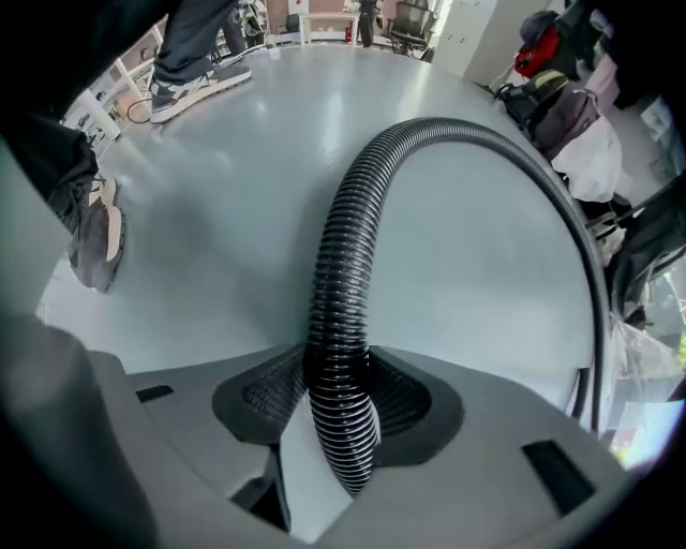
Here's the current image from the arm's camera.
Q1. Can you see a ribbed black hose?
A1. Yes

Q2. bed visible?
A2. No

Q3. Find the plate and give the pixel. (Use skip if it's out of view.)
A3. skip

Q4. What depth would a depth sensor at the camera report for the spot at (333, 307)? Reply in plain English.
A4. Measured from the camera, the spot at (333, 307) is 9.8 cm away.

